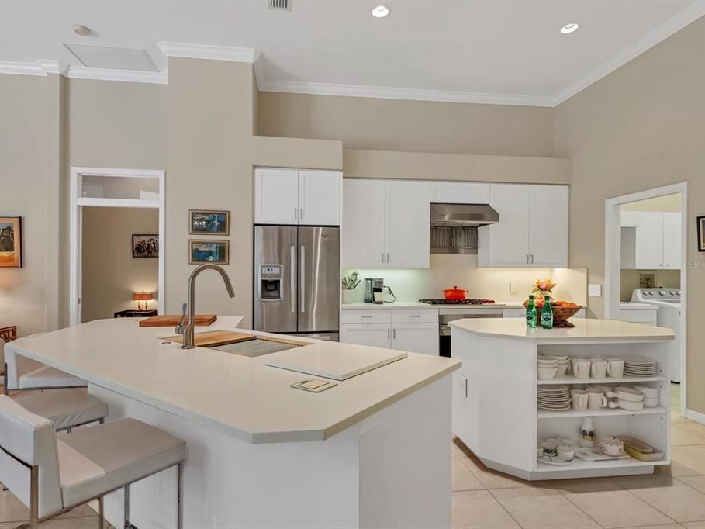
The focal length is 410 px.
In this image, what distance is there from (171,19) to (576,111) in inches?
176

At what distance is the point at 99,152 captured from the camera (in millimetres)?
4367

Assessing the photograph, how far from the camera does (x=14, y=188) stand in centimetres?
422

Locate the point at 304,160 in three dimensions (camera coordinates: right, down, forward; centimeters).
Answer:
(-49, -106, 419)

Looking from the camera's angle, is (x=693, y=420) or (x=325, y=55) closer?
(x=693, y=420)

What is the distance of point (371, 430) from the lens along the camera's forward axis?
1.25 m

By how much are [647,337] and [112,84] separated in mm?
5308

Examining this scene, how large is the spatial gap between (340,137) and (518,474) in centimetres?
388

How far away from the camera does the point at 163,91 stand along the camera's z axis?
4519mm

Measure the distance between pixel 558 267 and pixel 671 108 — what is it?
1930mm

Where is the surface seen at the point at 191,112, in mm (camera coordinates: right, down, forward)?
(-1580, -1498, 4012)

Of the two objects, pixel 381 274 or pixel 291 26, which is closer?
pixel 291 26

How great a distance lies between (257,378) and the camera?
140 cm

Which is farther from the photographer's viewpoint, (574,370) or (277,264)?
(277,264)

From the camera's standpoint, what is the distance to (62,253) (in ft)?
13.9

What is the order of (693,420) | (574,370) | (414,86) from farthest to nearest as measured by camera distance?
(414,86) → (693,420) → (574,370)

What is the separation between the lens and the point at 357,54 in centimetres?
420

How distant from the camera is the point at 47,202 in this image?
422 cm

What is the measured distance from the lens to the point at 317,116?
4.93 m

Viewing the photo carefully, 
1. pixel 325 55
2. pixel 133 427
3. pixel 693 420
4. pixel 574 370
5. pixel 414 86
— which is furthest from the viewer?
pixel 414 86

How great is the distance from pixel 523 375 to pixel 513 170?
3108mm

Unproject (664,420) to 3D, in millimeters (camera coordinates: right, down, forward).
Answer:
(1912, 960, 2630)

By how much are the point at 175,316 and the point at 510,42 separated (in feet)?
12.7
